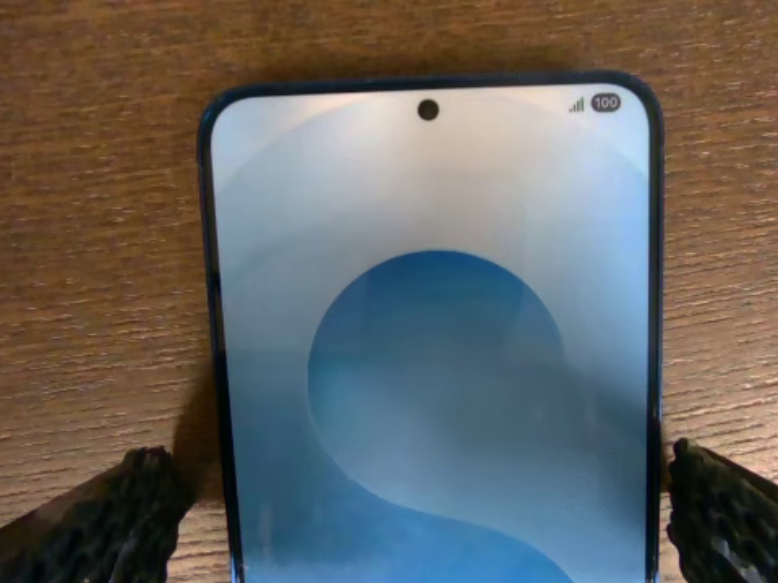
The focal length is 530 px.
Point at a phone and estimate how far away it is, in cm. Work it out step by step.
Pixel: (431, 208)
Opposite edges: (211, 327), (660, 327)
Apparent size = 660 - 211 = 449 px
Actual size ≈ 7.7 cm
Depth = focal length * actual size / apparent size = 530 * 7.7 / 449 = 9.1 cm
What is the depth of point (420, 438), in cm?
9.1
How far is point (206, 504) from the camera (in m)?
0.101
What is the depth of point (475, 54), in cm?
9.3
